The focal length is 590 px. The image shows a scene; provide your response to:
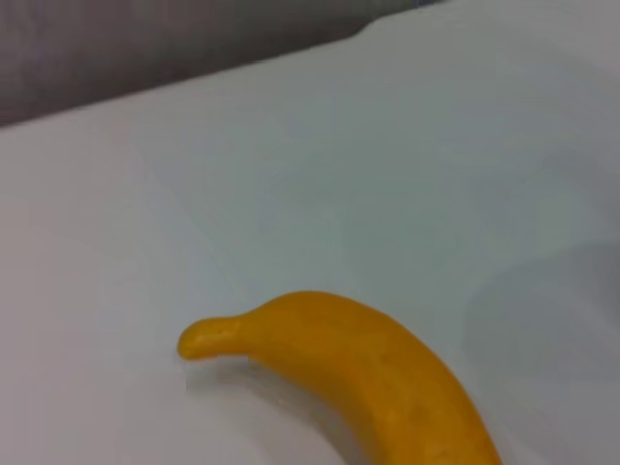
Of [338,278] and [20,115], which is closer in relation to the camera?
[338,278]

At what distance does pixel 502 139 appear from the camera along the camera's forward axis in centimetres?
36.4

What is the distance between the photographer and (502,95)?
0.41 m

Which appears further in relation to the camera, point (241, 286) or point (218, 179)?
point (218, 179)

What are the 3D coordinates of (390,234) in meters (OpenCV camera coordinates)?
(0.044, 0.000, 0.298)

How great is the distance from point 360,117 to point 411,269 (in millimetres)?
144

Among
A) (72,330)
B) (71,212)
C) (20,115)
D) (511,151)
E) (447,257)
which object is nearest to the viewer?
(72,330)

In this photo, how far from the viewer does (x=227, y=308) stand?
26.1 cm

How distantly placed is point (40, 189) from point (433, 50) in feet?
1.00

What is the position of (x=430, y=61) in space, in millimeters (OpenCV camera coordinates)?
(96, -131, 448)

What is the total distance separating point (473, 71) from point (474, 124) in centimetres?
7.7

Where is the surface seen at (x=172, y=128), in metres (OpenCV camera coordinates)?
(-0.084, -0.069, 0.380)

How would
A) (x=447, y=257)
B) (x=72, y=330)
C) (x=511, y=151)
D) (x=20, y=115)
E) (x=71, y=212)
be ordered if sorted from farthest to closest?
(x=20, y=115), (x=511, y=151), (x=71, y=212), (x=447, y=257), (x=72, y=330)

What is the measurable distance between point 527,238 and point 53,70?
34.5 cm

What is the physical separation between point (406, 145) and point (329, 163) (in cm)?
5.1

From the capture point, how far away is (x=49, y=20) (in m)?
0.41

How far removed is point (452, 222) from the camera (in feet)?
1.00

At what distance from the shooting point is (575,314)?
255 millimetres

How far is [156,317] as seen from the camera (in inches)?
10.18

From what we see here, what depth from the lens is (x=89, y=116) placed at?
39.3 centimetres

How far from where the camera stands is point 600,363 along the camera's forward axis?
23.6 cm

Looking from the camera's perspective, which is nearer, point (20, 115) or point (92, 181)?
point (92, 181)

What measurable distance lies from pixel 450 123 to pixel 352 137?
0.215 feet
